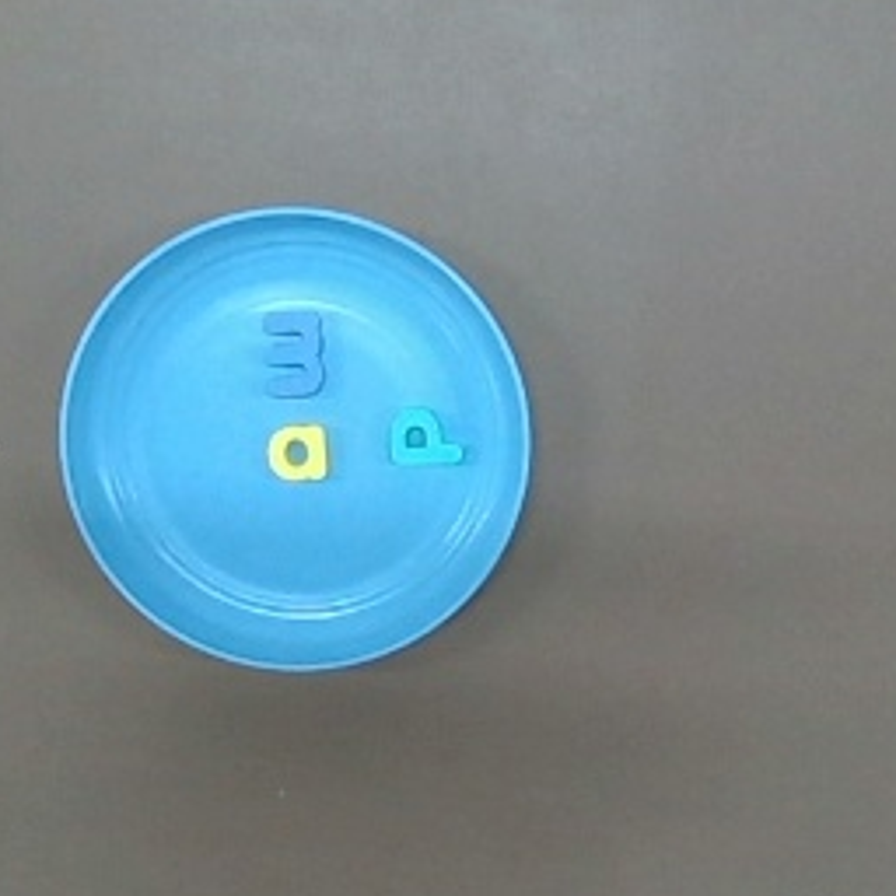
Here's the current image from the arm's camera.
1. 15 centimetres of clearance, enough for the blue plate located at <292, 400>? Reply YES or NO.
NO
